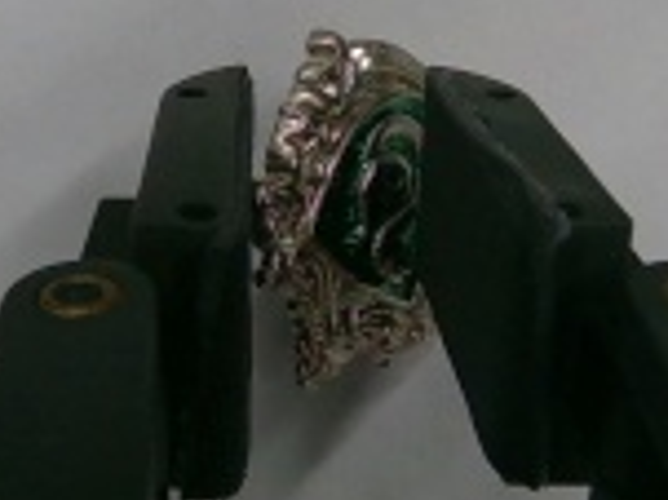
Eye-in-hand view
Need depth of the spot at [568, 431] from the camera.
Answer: 8.4 cm
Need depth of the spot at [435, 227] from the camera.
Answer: 9.9 cm
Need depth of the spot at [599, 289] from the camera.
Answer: 7.9 cm
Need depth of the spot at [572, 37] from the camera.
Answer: 13.5 cm
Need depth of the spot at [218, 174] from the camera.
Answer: 8.4 cm
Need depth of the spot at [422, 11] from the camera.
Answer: 13.4 cm
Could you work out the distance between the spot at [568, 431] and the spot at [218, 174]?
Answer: 3.7 cm
